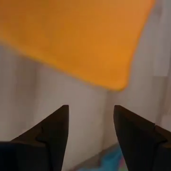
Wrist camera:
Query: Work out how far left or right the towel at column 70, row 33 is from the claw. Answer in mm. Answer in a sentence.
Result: To line the gripper up with the towel at column 70, row 33, it needs to move 25 millimeters left.
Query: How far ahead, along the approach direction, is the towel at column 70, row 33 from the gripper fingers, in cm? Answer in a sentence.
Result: The forward distance from the fingertips along the approach axis to the towel at column 70, row 33 is 12.5 centimeters.
